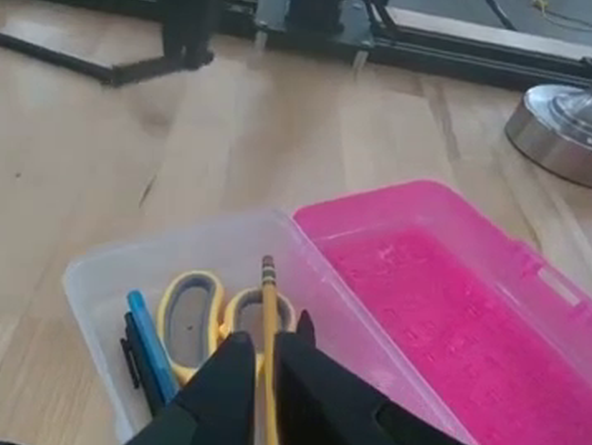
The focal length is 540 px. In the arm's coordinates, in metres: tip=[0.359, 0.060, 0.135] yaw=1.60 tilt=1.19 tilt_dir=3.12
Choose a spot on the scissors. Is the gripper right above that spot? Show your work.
Scissors: at (197, 318)
Going straight down, the gripper lands: below the image
Offset right in the image: about -0.004 m
Offset up in the image: about 0.133 m
Image right, in the arm's axes = (cos(yaw), sin(yaw)) = (cos(1.60), sin(1.60)) = (-0.029, 1.000)
Image up, in the arm's axes = (-sin(yaw), cos(yaw)) = (-1.000, -0.029)
Move = offset right * image right + offset up * image up = -0.004 * (-0.029, 1.000) + 0.133 * (-1.000, -0.029) = (-0.133, -0.008) m
Target = tip + move = (0.359, 0.060) + (-0.133, -0.008) = (0.226, 0.052) m
Distance to move = sqrt((-0.133)^2 + (-0.008)^2) = 0.133 m
Lined up (within 0.02 m)? 0.133 >= 0.02, so no
